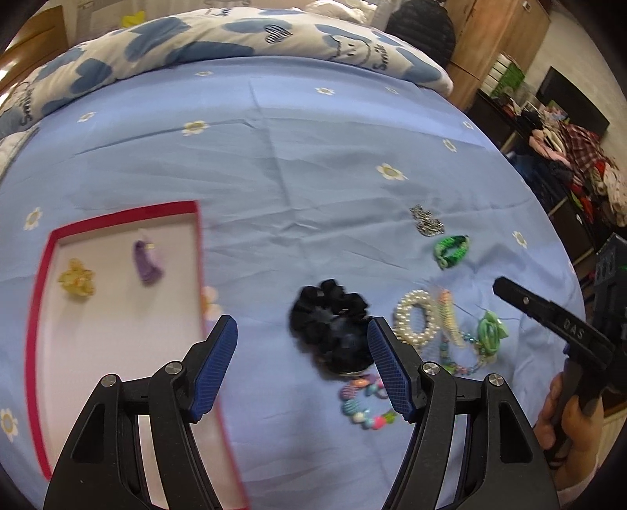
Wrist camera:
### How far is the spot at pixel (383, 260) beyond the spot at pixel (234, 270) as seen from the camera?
3.8cm.

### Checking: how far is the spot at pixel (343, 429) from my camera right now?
16.1cm.

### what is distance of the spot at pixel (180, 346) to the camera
17.6cm.

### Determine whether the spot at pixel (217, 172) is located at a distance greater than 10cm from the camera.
Yep.

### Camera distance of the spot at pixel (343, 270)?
24.7cm.

